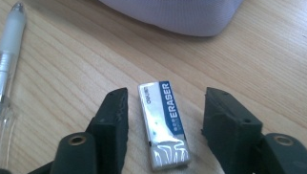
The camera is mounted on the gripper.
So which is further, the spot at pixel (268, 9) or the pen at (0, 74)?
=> spot at pixel (268, 9)
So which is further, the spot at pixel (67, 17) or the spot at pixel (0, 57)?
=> spot at pixel (67, 17)
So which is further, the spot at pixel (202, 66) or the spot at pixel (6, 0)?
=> spot at pixel (6, 0)
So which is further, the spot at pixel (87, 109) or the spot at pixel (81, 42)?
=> spot at pixel (81, 42)
